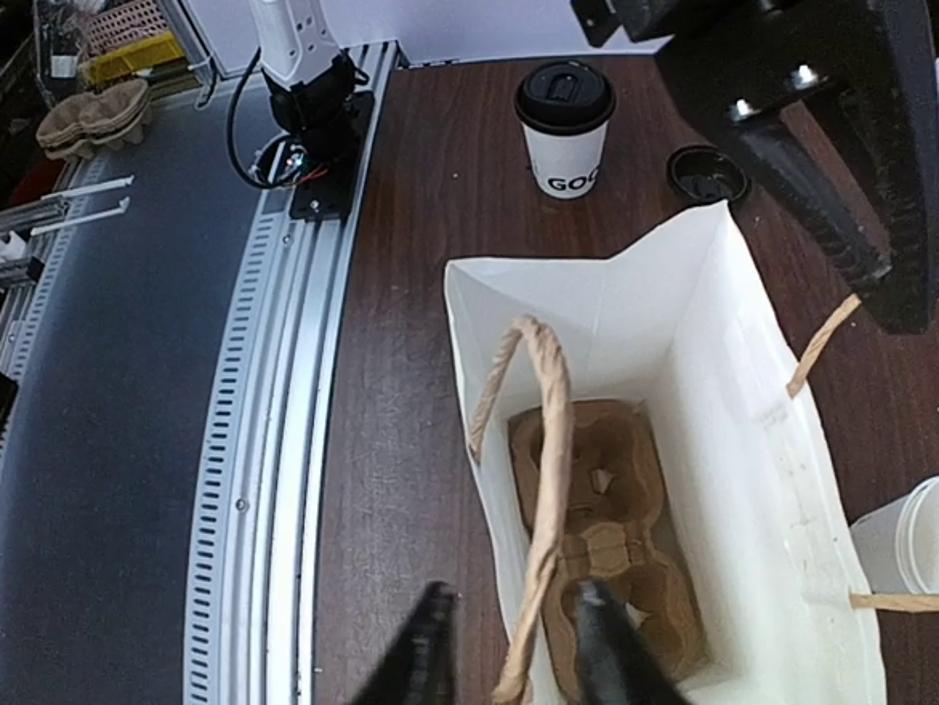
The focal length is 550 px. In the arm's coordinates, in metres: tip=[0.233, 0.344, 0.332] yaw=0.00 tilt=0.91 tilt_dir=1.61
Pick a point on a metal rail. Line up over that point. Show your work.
Metal rail: pixel (292, 465)
Going straight down, the gripper lands at: (541, 593)
Gap right in the image: about -0.210 m
Gap up in the image: about 0.100 m
Image right, in the arm's axes = (cos(yaw), sin(yaw)) = (cos(0.00), sin(0.00)) = (1.000, 0.000)
Image up, in the arm's axes = (-sin(yaw), cos(yaw)) = (0.000, 1.000)
Move = gap right * image right + gap up * image up = -0.210 * (1.000, 0.000) + 0.100 * (0.000, 1.000) = (-0.210, 0.100) m
New position = tip + move = (0.233, 0.344) + (-0.210, 0.100) = (0.023, 0.444) m
Length of the move = sqrt((-0.210)^2 + 0.100^2) = 0.233 m
Lined up to begin with (within 0.02 m)? 0.233 >= 0.02, so no
